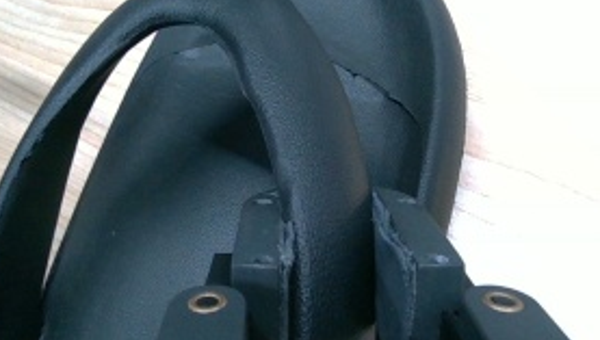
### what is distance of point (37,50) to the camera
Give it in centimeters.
Around 21.7 centimeters.

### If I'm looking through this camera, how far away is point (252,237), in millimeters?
Roughly 79 millimeters.

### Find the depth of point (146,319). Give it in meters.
Point (146,319) sits about 0.127 meters away.

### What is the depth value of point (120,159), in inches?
Somewhere near 6.3 inches.

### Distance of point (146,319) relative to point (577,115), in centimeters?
Roughly 14.5 centimeters.

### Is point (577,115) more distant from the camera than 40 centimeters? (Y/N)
N.

